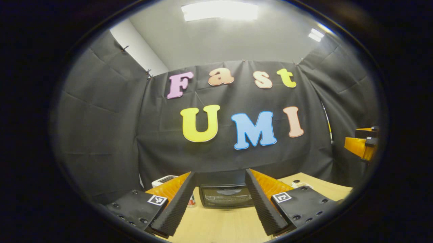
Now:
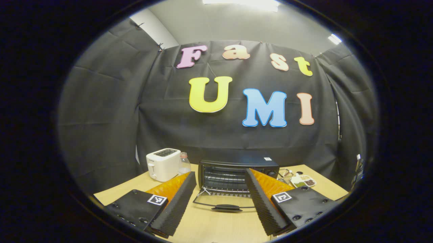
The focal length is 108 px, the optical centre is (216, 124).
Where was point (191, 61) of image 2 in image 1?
[179, 90]
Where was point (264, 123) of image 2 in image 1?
[254, 144]
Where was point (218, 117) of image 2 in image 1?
[211, 144]
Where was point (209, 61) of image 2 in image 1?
[197, 89]
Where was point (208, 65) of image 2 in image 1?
[196, 94]
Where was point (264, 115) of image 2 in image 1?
[254, 137]
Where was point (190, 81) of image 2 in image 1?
[181, 112]
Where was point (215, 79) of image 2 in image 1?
[204, 108]
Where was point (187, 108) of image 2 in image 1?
[182, 138]
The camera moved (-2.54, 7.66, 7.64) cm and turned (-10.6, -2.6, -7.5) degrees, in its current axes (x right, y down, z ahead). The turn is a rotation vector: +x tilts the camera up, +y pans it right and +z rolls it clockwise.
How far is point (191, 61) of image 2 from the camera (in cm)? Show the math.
Match in image 1: (179, 90)
Lens distortion: too large to triangulate
Depth ≈ 86.7 cm
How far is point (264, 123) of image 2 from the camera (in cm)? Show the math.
Match in image 1: (254, 144)
Lens distortion: small
With the camera's turn undone = (254, 144) rotated by (10.6, 2.6, 7.5) degrees = (257, 129)
Parallax in x = 257 - 264 = -7 px, too small to triangulate
Depth ≈ 74.7 cm
